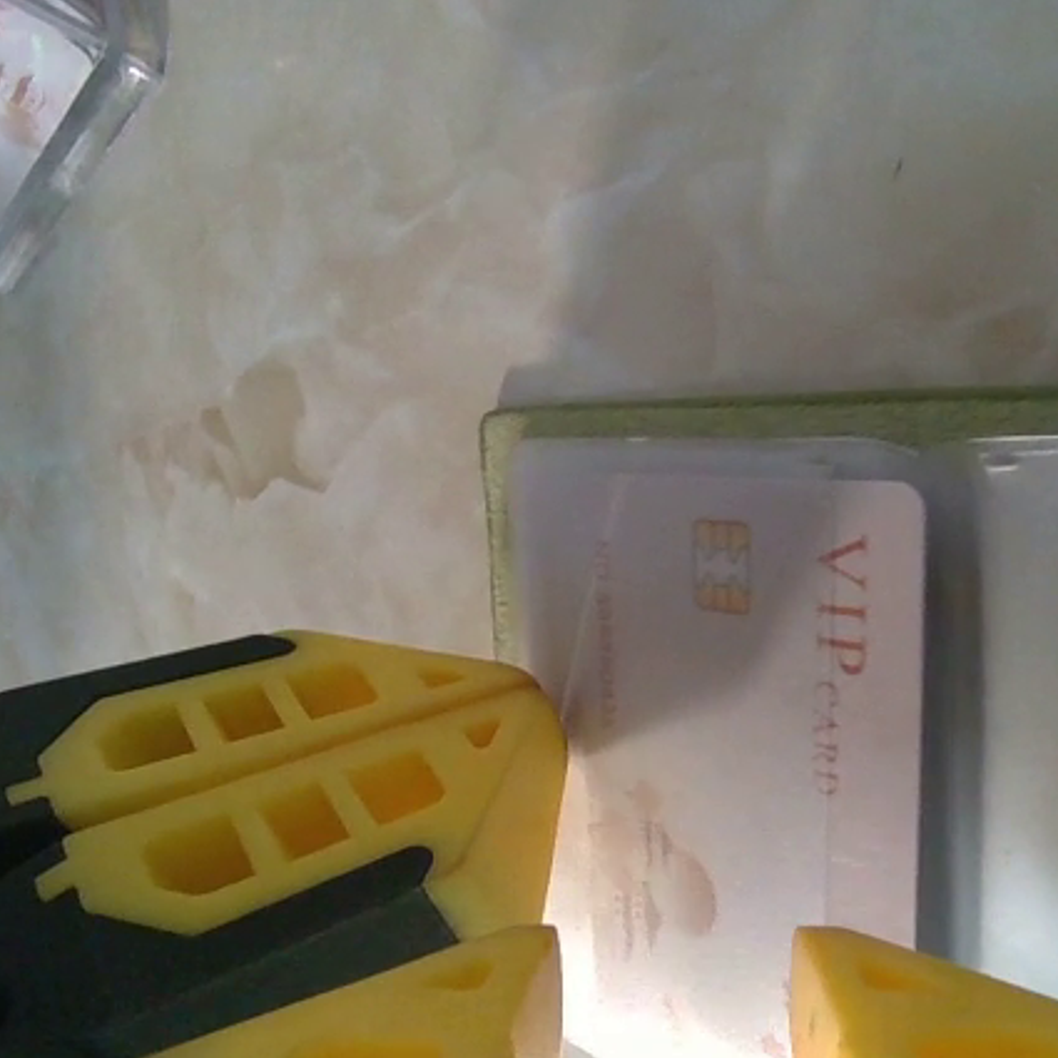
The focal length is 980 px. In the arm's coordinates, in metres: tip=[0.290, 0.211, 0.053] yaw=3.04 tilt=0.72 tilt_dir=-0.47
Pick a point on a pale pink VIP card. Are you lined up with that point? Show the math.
Pale pink VIP card: at (748, 748)
Where the gripper would land if it went straight down: (851, 851)
Gap right in the picture: about -0.015 m
Gap up in the picture: about 0.011 m
Picture right, in the arm's axes = (cos(yaw), sin(yaw)) = (cos(3.04), sin(3.04)) = (-0.995, 0.101)
Picture up, in the arm's axes = (-sin(yaw), cos(yaw)) = (-0.101, -0.995)
Move = gap right * picture right + gap up * picture up = -0.015 * (-0.995, 0.101) + 0.011 * (-0.101, -0.995) = (0.014, -0.012) m
Goal = tip + move = (0.290, 0.211) + (0.014, -0.012) = (0.304, 0.199) m
Length of the move = sqrt(0.014^2 + (-0.012)^2) = 0.018 m
Lined up (within 0.02 m)? 0.018 < 0.02, so yes
